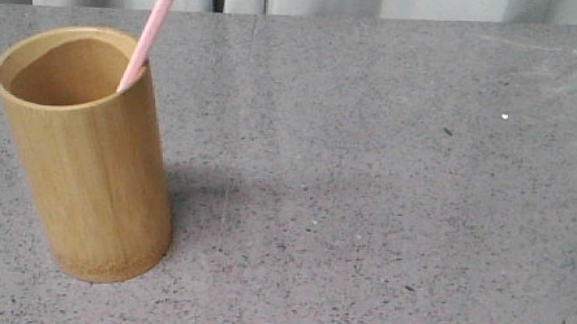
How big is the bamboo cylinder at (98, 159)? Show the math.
Physical size ≈ 14.7 cm
Endpoints: (56, 29), (137, 275)
Size in pixels = sqrt((137 - 56)^2 + (275 - 29)^2) = 259 px
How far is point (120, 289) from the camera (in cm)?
38.9
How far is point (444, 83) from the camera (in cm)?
55.1
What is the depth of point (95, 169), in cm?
32.7
